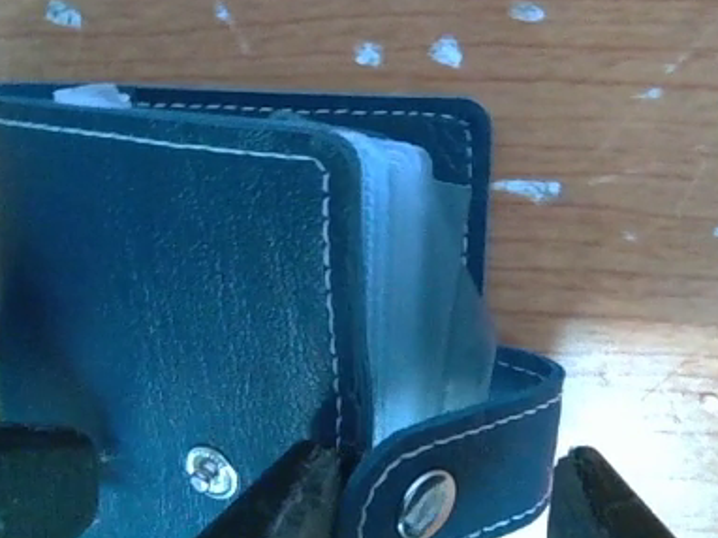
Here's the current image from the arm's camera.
the snap strap lateral position vs fingertips = right by 0.002 m
wrist-cam vertical offset from the gripper axis to the snap strap = up by 0.006 m
